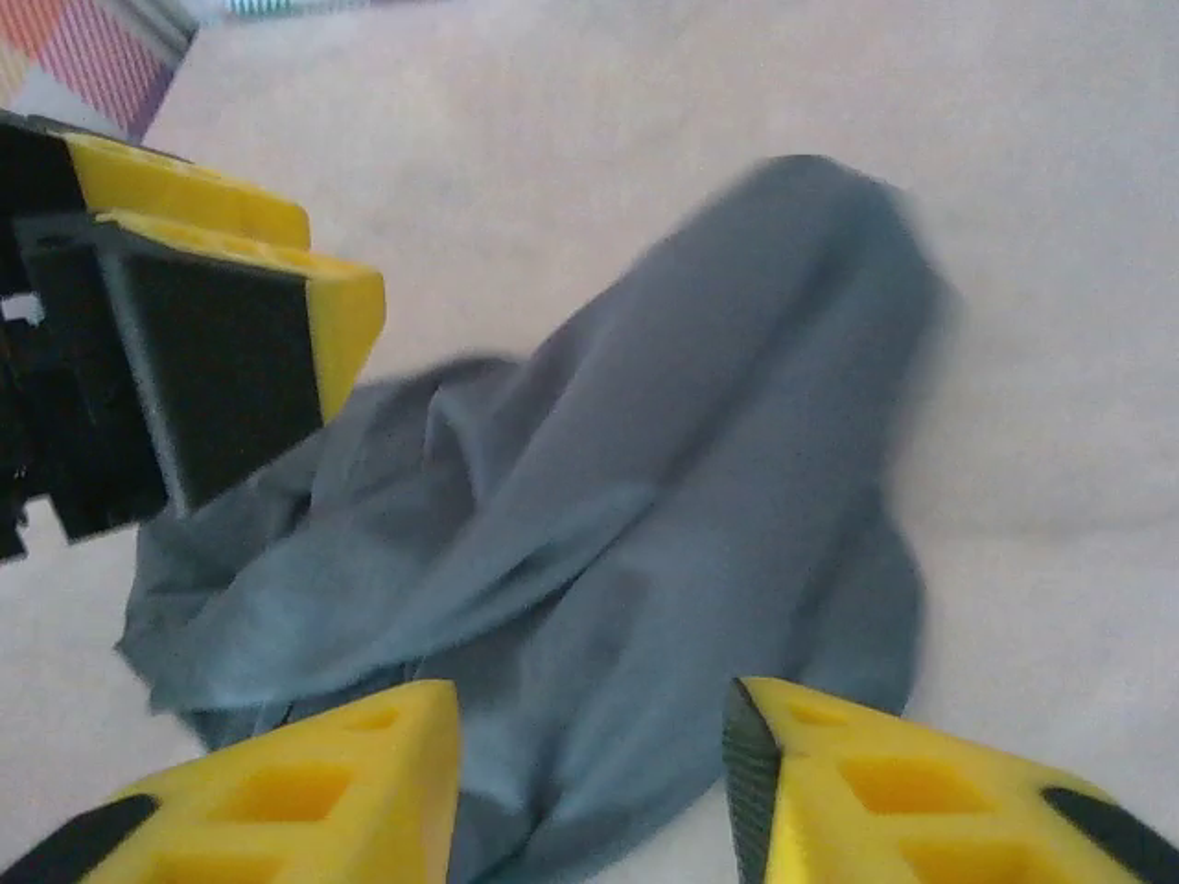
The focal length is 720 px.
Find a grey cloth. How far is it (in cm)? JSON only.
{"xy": [595, 529], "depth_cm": 30.9}
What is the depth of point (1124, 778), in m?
0.26
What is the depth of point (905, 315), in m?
0.32
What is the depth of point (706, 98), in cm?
42.0
